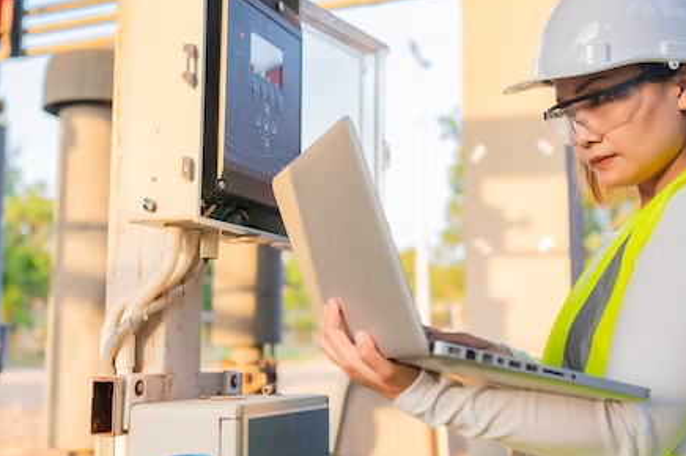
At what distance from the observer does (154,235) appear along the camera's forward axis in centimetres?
172

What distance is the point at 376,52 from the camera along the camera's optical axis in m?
2.54

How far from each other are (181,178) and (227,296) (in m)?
2.62

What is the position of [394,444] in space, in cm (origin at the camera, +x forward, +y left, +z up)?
(340, -20, -86)

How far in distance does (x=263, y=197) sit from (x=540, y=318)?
1710mm

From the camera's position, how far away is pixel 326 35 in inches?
92.8

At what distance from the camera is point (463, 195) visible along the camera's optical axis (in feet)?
11.1

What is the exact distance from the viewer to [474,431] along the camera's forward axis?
108 cm

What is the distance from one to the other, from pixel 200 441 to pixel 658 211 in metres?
0.87

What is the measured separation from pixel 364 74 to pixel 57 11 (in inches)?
127

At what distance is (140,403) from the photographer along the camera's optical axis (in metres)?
1.61

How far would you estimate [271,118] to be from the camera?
1867mm

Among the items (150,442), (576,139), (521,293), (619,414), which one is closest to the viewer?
(619,414)

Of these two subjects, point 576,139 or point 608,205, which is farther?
point 608,205

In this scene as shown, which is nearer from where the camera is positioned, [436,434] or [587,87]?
[587,87]

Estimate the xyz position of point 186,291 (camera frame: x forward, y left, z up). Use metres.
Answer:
(1.75, 0.33, -0.13)

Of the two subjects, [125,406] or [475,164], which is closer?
[125,406]

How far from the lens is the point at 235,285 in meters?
4.12

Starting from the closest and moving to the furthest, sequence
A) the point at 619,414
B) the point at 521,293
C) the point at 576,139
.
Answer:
1. the point at 619,414
2. the point at 576,139
3. the point at 521,293

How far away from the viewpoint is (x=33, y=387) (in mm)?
15068

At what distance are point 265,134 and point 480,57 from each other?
1758 millimetres

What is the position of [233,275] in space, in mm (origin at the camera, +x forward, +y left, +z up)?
(4126, 535, -234)

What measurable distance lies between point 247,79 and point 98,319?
1.96 meters
